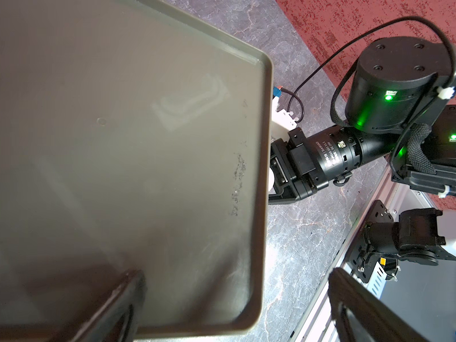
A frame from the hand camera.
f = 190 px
I need to point straight at the black cylindrical motor housing @ <404, 65>. How much left/right, how much up/down? Use cm.
=> 13.6 centimeters right, 8.8 centimeters up.
Along the approach direction, how far must the gripper still advance to reach the black cylindrical motor housing @ <404, 65>? Use cm.
=> Around 11.2 centimeters.
